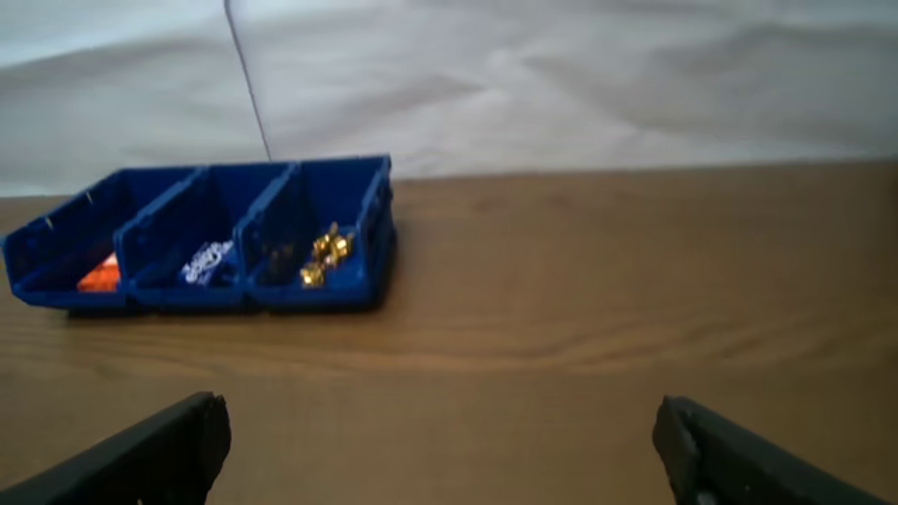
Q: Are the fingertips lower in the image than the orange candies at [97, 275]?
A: yes
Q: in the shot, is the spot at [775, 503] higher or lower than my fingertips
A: lower
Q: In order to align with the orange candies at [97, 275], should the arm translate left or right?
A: left
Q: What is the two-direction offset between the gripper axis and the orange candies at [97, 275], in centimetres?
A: 31.4 centimetres to the left / 13.2 centimetres down
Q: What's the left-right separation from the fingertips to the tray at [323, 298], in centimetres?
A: 10.1 centimetres to the left
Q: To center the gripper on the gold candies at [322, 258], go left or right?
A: left
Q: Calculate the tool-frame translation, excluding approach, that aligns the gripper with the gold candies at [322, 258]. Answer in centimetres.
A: 12.5 centimetres to the left / 13.5 centimetres down
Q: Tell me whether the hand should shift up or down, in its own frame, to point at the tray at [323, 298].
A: down
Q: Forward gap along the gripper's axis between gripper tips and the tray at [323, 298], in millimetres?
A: 227 millimetres
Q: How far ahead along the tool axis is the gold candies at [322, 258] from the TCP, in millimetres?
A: 309 millimetres
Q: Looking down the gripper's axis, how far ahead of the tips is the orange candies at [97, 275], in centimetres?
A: 26.8 centimetres
